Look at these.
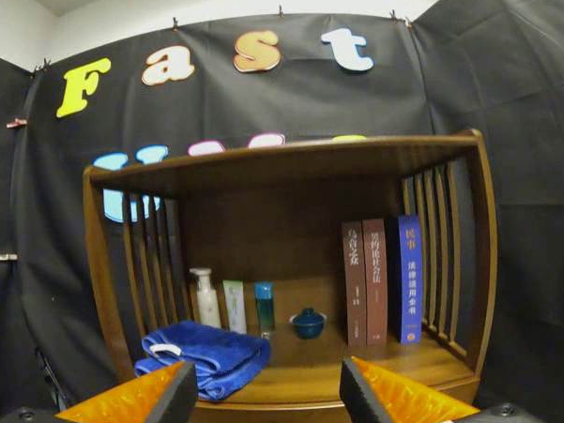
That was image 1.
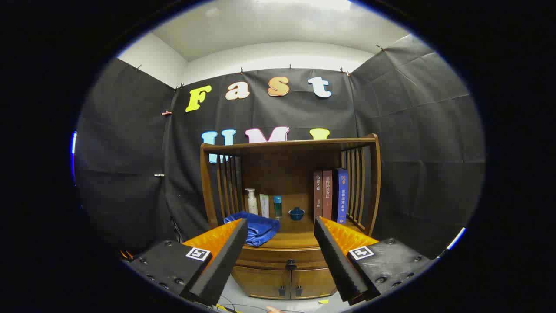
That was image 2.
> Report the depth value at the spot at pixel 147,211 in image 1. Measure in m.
0.586 metres.
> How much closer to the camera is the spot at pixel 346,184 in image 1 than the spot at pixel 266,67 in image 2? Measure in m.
0.450 metres.
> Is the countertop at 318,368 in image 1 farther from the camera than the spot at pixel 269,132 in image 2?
No.
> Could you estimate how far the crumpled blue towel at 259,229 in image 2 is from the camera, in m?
0.429 metres.
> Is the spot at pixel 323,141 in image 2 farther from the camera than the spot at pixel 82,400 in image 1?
No.
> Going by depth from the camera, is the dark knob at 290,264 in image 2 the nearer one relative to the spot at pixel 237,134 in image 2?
Yes.
